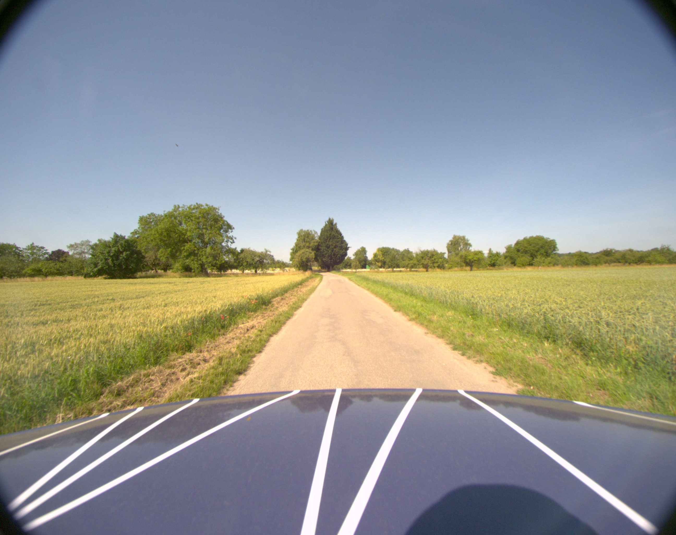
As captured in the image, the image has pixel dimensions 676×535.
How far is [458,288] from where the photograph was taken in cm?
1227

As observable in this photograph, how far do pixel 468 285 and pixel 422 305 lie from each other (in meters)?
5.61

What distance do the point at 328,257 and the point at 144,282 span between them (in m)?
55.6

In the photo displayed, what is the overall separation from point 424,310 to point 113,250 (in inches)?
1933

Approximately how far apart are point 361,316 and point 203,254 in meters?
47.0

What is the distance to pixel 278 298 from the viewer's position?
12.9m

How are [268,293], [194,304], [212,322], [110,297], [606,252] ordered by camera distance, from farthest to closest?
[606,252]
[110,297]
[268,293]
[194,304]
[212,322]

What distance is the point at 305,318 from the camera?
8319 millimetres

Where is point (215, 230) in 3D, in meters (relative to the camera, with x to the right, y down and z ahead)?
(-23.51, -7.59, 45.17)

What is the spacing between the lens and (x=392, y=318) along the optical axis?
8.51 metres

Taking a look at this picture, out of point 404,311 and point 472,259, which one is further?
point 472,259

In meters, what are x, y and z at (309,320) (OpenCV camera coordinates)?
(-1.00, 1.68, 7.90)

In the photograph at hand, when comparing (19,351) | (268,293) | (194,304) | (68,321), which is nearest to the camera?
(19,351)

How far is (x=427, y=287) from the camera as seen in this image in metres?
12.7

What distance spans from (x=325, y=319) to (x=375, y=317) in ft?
6.08

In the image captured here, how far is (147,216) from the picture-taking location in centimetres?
5262

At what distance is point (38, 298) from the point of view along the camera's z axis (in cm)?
1426

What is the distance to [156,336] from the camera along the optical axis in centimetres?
477

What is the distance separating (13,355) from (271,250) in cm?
4624

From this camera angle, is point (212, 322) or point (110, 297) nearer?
point (212, 322)

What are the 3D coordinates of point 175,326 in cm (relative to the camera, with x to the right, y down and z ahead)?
(-405, 138, 587)

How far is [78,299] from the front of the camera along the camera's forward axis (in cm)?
1415

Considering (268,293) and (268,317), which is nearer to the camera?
(268,317)
